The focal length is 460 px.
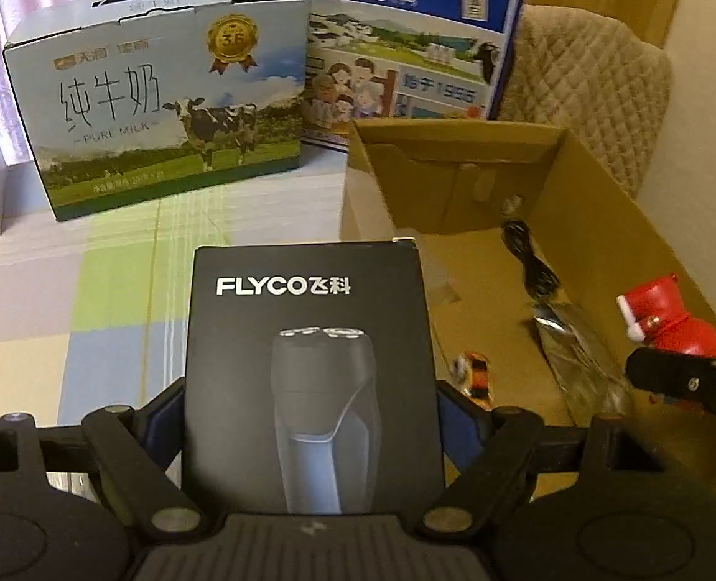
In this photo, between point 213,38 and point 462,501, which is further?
point 213,38

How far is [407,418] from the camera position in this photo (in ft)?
0.43

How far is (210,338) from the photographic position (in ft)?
0.44

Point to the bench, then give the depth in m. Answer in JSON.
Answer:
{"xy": [16, 315], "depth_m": 0.329}

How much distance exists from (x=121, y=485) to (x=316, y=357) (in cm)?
7.5

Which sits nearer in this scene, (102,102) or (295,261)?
(295,261)

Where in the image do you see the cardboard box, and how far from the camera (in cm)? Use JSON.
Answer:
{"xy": [619, 228], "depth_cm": 34.0}

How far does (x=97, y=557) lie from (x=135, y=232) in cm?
41.7

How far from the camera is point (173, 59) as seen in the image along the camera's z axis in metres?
0.34

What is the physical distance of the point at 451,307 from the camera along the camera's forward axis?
1.313 ft

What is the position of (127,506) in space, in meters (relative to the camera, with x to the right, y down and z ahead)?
(-0.035, 0.034, 0.060)

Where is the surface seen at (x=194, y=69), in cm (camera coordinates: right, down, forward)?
(-14.1, -19.5, 35.7)

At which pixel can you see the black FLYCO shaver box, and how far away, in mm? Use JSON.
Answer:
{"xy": [311, 377], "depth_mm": 132}

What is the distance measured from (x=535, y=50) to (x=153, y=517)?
61.9 cm

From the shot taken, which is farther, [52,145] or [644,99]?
[644,99]

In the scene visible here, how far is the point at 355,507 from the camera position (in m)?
0.12

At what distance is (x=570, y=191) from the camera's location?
398 mm

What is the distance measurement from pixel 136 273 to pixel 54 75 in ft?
0.64

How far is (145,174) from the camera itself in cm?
41.4

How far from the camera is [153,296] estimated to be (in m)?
0.37
